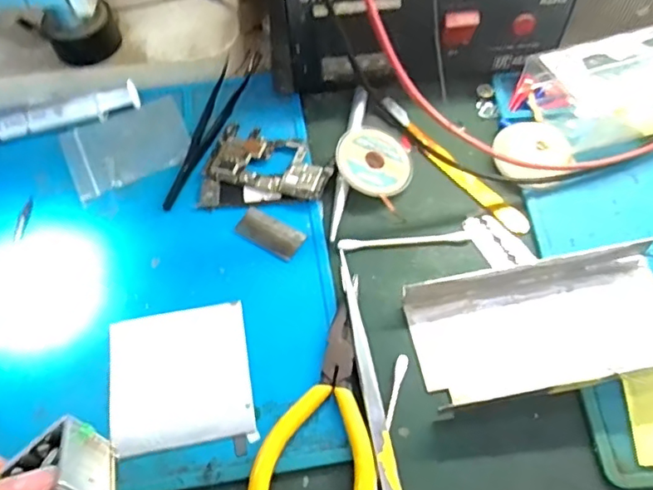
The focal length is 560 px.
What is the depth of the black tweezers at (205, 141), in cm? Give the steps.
Opposite edges: (260, 54), (162, 207)
Actual span across the line of sight ≈ 11.2 cm
Apparent span = √((260 - 162)² + (207 - 54)²) = 182 px
Distance from the camera = focal length × actual span / apparent span = 560 × 11.2 / 182 = 34.5 cm
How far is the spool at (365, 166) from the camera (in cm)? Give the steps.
Opposite edges: (335, 161), (412, 161)
Actual span across the line of sight ≈ 4.4 cm
Apparent span = 412 - 335 = 77 px
Distance from the camera = focal length × actual span / apparent span = 560 × 4.4 / 77 = 32.0 cm
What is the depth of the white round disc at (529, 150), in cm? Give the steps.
Opposite edges: (493, 161), (575, 161)
Actual span across the line of sight ≈ 4.7 cm
Apparent span = 575 - 493 = 82 px
Distance from the camera = focal length × actual span / apparent span = 560 × 4.7 / 82 = 32.1 cm
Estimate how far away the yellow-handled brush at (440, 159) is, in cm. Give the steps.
Opposite edges: (383, 105), (528, 232)
Actual span across the line of sight ≈ 11.3 cm
Apparent span = √((528 - 383)² + (232 - 105)²) = 193 px
Distance from the camera = focal length × actual span / apparent span = 560 × 11.3 / 193 = 32.8 cm
